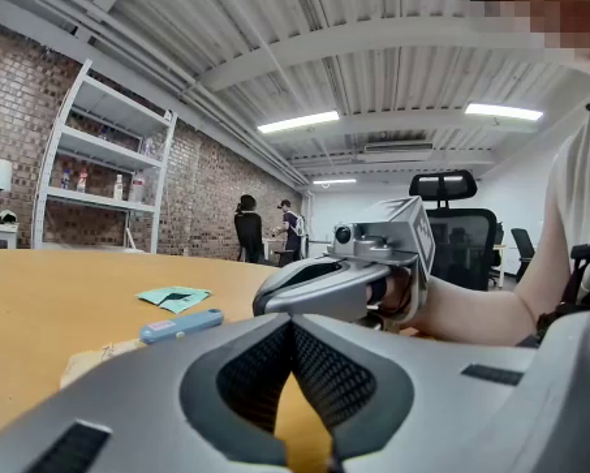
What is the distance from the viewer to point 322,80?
2.200 metres

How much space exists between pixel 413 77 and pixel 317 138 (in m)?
1.998

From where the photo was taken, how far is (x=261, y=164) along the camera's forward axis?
400.6cm

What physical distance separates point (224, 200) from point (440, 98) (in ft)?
12.535

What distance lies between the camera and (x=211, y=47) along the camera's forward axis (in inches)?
60.81

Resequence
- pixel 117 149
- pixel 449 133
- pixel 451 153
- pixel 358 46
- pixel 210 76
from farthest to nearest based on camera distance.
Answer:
pixel 451 153
pixel 449 133
pixel 210 76
pixel 358 46
pixel 117 149

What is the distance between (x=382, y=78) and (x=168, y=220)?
11.104ft

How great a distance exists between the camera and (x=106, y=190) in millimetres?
1441

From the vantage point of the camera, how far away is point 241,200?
1999 mm

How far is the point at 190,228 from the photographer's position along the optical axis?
2.529 metres

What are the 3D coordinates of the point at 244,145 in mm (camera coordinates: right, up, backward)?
(-963, 1737, -3437)

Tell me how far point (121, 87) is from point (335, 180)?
15.390ft

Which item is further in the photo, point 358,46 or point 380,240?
point 358,46

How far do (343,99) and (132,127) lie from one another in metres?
2.864

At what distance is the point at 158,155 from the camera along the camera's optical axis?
76.55 inches

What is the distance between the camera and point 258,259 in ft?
6.398

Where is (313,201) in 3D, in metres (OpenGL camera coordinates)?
(0.510, 0.966, -5.355)

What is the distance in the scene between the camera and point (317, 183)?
5.141 m

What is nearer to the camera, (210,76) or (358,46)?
(358,46)

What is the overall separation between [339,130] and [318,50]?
171.7 cm

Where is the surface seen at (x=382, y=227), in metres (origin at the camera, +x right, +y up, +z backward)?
(0.085, 0.008, -0.185)

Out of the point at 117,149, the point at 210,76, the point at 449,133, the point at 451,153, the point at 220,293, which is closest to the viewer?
the point at 220,293

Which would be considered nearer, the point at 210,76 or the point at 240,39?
the point at 240,39
